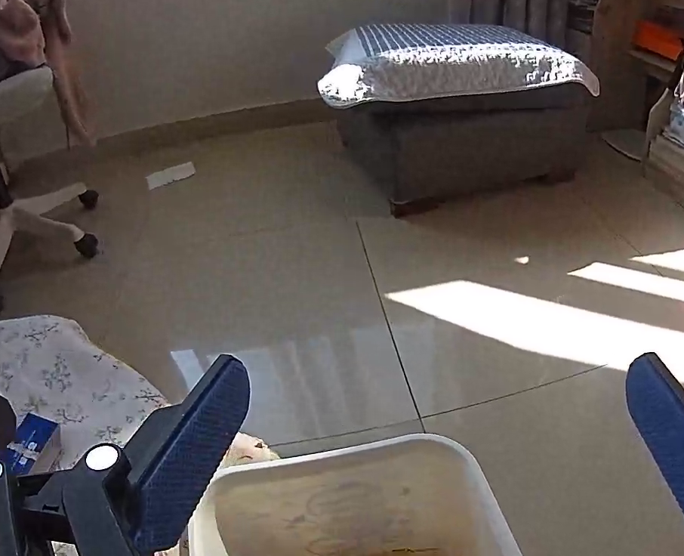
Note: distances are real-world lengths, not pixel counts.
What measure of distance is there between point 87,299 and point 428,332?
77.6cm

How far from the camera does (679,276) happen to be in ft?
2.62

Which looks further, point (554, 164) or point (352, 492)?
point (554, 164)

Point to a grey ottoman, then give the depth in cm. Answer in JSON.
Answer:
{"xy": [471, 131], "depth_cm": 99.5}

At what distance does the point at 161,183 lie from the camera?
142.2 cm

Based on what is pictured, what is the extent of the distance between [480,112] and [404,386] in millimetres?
646

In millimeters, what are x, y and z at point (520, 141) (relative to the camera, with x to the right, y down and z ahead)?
(430, -332, 1042)

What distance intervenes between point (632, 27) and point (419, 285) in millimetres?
1241

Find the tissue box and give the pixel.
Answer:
(35, 440)

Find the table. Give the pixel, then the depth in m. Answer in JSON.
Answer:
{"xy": [56, 357], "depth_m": 0.473}

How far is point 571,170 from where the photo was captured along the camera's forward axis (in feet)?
3.76

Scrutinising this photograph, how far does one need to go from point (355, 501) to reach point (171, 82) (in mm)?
1662

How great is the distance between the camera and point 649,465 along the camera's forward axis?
1.687ft

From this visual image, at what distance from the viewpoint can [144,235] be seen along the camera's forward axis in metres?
1.18

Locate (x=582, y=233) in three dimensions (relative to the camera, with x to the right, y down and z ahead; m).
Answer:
(0.553, -0.098, 0.973)

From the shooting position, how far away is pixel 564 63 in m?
0.89

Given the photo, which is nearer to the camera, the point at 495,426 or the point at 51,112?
the point at 495,426

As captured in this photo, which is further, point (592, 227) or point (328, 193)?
point (328, 193)

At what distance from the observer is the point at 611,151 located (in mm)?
1313

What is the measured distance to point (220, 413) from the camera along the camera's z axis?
0.10 meters
